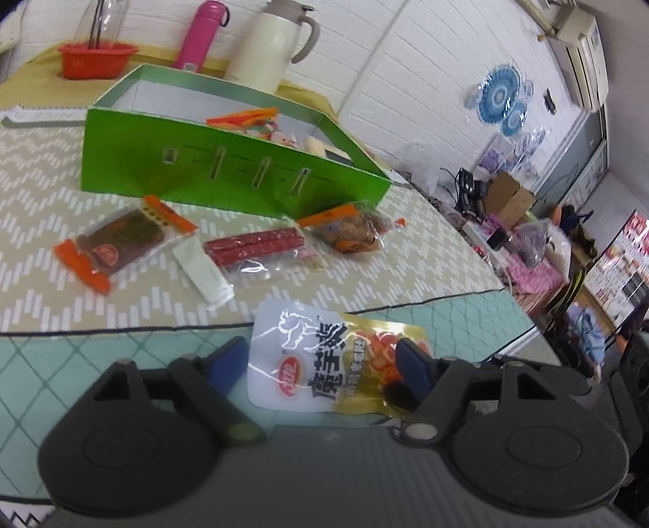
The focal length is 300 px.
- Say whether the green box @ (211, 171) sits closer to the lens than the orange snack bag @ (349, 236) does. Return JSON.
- {"estimate": true}
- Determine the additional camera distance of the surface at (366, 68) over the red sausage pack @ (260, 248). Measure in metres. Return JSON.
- {"estimate_m": 0.536}
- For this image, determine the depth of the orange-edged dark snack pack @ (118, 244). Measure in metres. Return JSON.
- {"estimate_m": 0.152}
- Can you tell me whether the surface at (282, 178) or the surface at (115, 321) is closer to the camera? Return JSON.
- {"estimate": "surface at (115, 321)"}
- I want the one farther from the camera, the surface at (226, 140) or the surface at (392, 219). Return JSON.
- {"estimate": "surface at (392, 219)"}
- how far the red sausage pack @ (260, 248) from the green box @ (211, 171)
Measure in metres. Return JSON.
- {"estimate_m": 0.075}
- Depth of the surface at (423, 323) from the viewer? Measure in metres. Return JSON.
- {"estimate_m": 0.263}
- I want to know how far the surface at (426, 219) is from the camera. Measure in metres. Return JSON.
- {"estimate_m": 0.498}
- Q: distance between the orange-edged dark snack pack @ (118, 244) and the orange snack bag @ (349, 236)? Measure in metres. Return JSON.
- {"estimate_m": 0.179}
